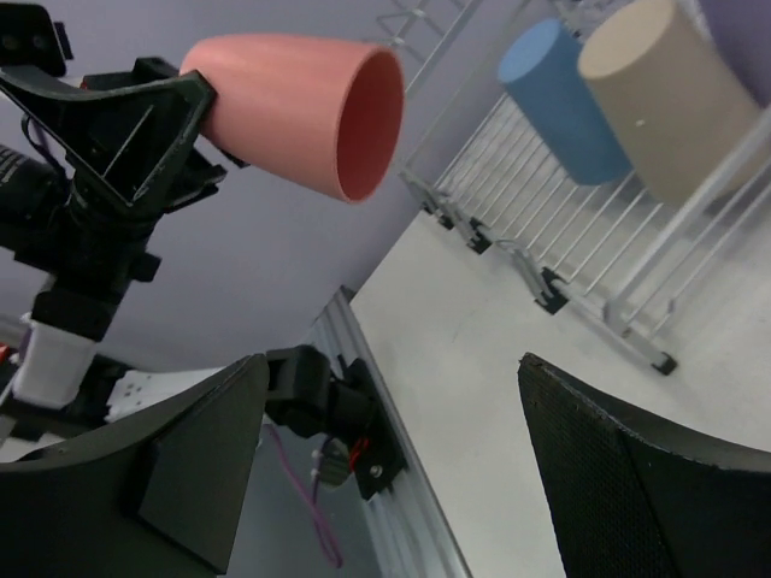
Question: Does the beige cup seen at (672,101) lie closer than 10 cm to the tips of the claw? Return a boolean.
Answer: false

